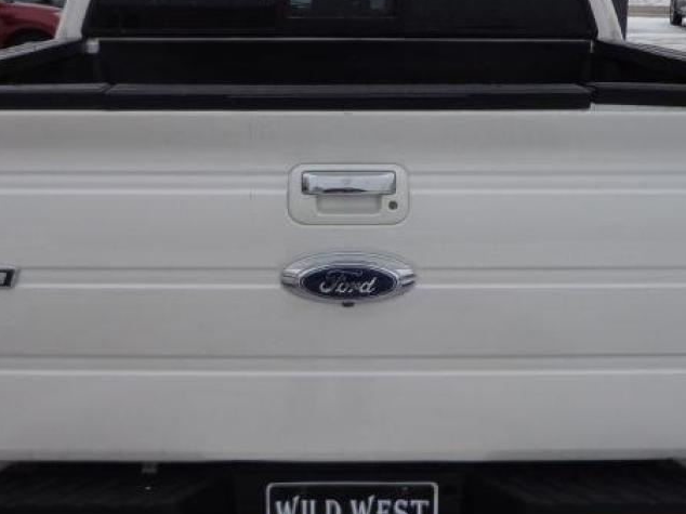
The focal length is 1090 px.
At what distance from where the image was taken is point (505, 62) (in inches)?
153

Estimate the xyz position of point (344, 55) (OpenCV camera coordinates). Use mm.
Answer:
(6, -732, 3927)

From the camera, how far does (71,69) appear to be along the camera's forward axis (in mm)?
3710

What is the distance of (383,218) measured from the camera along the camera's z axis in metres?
2.07

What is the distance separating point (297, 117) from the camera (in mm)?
2044

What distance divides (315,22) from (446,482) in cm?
216

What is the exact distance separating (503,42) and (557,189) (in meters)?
1.95

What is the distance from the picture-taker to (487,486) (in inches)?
88.2

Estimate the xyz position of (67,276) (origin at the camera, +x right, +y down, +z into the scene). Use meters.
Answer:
(-0.53, 0.04, 2.10)

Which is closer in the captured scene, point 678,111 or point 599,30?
point 678,111

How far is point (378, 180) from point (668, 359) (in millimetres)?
683

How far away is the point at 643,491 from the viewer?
7.30ft

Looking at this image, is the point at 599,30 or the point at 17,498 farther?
the point at 599,30

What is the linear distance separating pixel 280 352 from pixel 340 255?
0.75 ft

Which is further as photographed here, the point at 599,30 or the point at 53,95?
the point at 599,30

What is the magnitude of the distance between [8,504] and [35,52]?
1.65 m

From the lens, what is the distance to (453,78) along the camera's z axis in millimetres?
3920

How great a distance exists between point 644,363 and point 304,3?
2254 mm

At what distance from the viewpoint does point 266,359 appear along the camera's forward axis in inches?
84.7

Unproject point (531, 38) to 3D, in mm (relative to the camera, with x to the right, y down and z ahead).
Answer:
(686, -795, 3927)

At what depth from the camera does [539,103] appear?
80.8 inches
